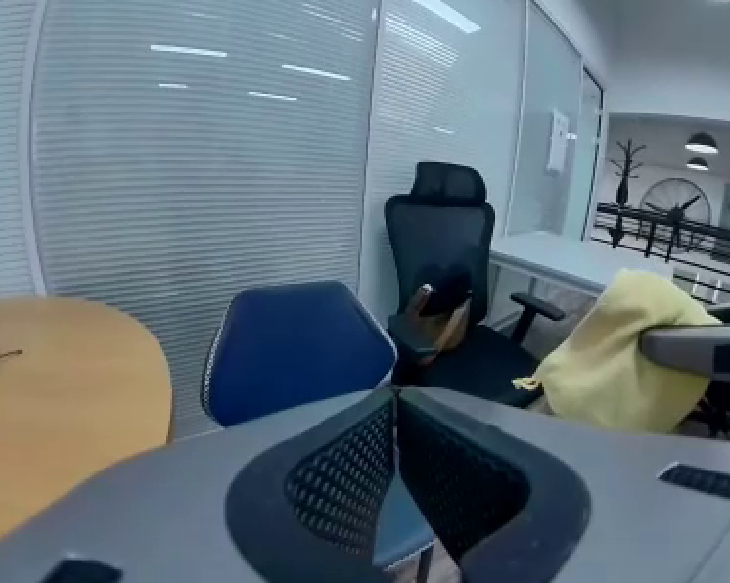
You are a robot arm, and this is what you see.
[request] So how far away from us is the spot at (586, 190) in this picture? Tell me briefly.
[reply] About 262.3 centimetres from the camera.
[request] So how far away from us is the spot at (603, 26) in this picture? Tell me briefly.
[reply] About 180.4 centimetres from the camera.
[request] So how far away from us is the spot at (333, 175) in this picture? Tell me briefly.
[reply] About 98.3 centimetres from the camera.
